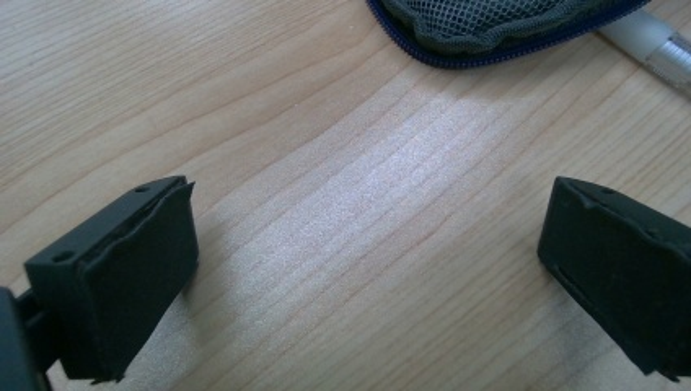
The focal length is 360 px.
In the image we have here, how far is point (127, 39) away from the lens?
0.126 m

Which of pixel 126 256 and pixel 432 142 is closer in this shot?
pixel 126 256

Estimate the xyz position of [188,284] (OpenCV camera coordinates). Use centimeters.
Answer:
(-4.3, 2.4, 9.6)

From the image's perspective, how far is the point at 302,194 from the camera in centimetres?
10.5

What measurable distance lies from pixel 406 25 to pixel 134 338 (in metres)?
0.118

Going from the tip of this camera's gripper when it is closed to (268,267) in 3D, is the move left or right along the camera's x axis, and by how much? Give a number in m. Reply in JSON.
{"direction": "left", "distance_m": 0.031}

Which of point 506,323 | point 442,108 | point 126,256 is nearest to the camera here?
point 126,256

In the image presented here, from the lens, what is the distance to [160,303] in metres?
0.073

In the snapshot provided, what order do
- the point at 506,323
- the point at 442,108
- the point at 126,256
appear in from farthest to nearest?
the point at 442,108
the point at 506,323
the point at 126,256

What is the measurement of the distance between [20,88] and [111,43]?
3.2 cm

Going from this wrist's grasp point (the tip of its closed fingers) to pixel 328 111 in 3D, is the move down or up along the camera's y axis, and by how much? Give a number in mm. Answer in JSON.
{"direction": "up", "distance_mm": 35}

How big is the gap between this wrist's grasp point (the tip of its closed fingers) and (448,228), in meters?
0.023

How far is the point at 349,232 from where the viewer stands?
0.101m

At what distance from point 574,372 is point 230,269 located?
9.3 centimetres

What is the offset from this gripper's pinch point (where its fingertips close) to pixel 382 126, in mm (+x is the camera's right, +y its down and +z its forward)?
(2, -30, 1)

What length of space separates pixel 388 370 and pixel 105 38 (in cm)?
14.5

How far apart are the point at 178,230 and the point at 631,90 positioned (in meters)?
0.148

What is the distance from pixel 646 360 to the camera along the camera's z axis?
0.201 feet

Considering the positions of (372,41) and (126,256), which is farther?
(372,41)

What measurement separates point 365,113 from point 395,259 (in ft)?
0.159

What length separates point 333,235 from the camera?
0.101m

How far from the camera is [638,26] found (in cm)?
12.1

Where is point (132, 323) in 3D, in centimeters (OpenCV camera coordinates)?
(-3.9, 2.3, 6.5)

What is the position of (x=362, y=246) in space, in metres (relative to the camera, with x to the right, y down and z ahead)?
(0.005, 0.014, 0.100)

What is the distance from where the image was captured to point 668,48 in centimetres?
11.7

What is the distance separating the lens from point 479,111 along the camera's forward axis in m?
0.117
